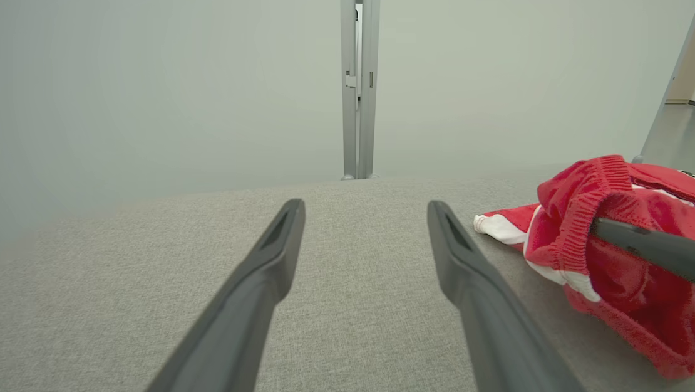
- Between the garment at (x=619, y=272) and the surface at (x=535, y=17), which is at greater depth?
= surface at (x=535, y=17)
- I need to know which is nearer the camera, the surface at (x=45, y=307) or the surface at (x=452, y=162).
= surface at (x=45, y=307)
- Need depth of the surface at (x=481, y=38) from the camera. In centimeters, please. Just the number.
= 70.9
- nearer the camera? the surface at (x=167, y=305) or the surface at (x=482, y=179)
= surface at (x=167, y=305)
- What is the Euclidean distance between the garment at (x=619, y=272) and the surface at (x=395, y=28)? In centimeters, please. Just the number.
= 64.9
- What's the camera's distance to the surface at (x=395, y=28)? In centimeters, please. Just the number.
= 67.1
